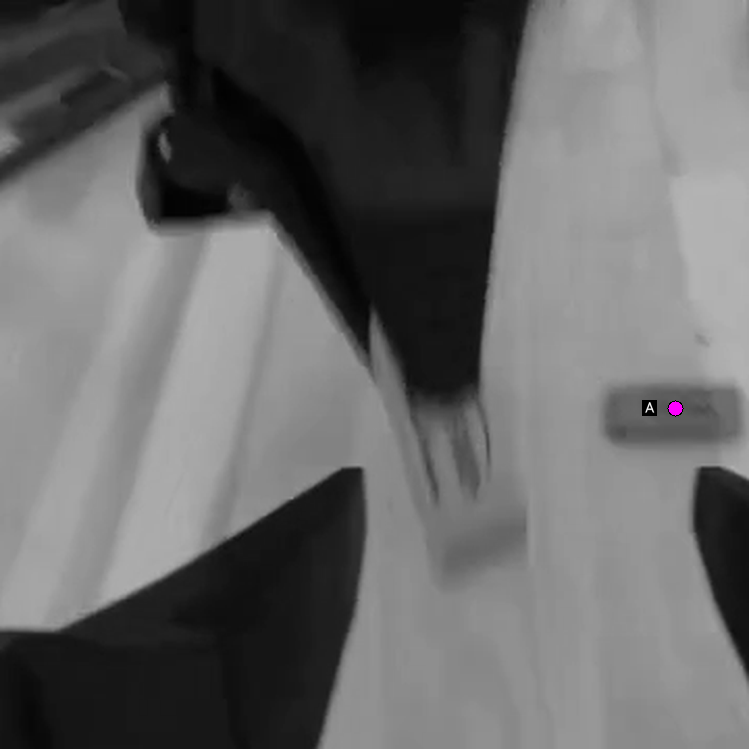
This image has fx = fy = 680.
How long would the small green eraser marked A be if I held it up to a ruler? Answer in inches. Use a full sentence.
Measured end to end, the small green eraser marked A is approximately 1.9 inches.

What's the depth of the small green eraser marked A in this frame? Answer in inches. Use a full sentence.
Relative to the camera, the small green eraser marked A sits at a depth of 9.6 inches.

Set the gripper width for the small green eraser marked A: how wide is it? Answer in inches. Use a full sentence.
The true width of the small green eraser marked A is 0.8 inches.

